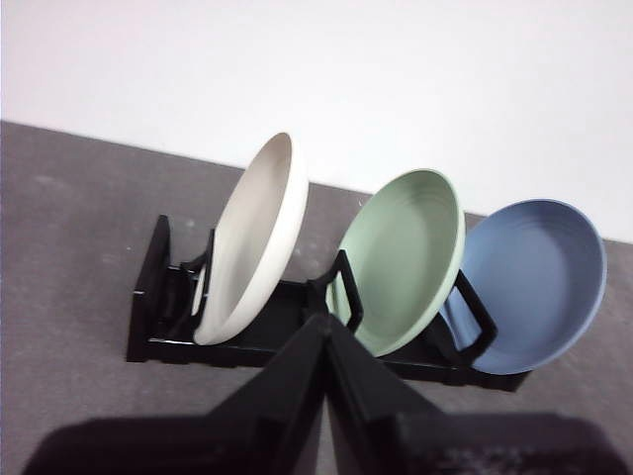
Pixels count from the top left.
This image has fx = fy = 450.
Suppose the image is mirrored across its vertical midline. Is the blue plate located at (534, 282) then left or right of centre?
left
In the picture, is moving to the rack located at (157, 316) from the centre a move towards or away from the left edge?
towards
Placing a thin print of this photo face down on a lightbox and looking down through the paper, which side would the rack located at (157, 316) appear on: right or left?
right
